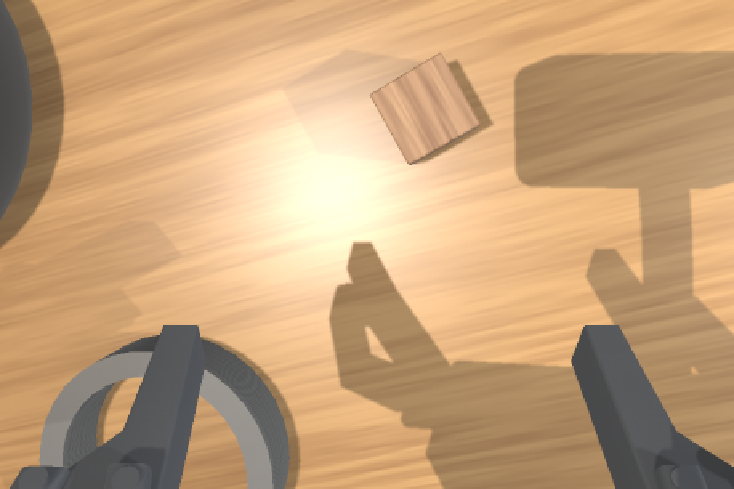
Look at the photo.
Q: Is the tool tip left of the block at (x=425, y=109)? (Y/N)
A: Y
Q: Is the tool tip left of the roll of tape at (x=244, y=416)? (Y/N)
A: N
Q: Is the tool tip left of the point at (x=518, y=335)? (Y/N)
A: Y
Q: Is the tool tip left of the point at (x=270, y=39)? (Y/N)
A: N
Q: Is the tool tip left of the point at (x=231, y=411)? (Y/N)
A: N
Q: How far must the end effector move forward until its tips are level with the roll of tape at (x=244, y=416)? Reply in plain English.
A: Roughly 43 mm.
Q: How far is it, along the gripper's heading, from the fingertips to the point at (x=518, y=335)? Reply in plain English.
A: About 65 mm along the axis.
